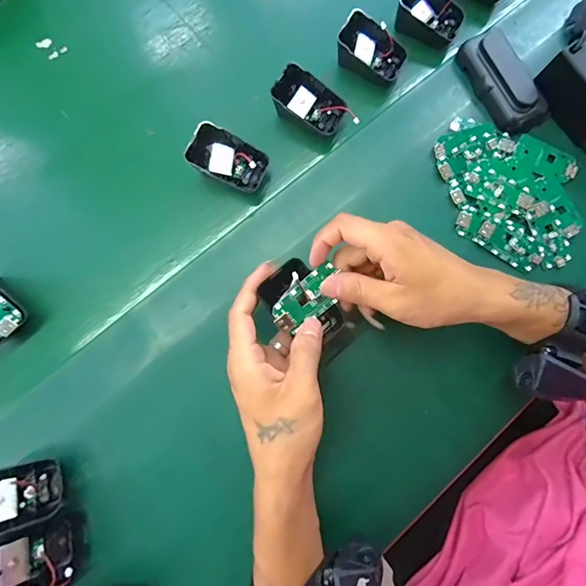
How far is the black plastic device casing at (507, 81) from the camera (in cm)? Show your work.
Opposite edges: (472, 37), (528, 131)
Real span ~ 11.1 cm
Apparent span = sqrt((528 - 472)**2 + (131 - 37)**2) = 109 px
Focal length ~ 390 px
Distance from the camera = focal length * real span / apparent span = 390 * 11.1 / 109 = 39.7 cm
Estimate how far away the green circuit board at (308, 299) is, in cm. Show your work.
Opposite edges: (326, 263), (326, 336)
Real span ~ 5.7 cm
Apparent span = 336 - 263 = 73 px
Distance from the camera = focal length * real span / apparent span = 390 * 5.7 / 73 = 30.5 cm
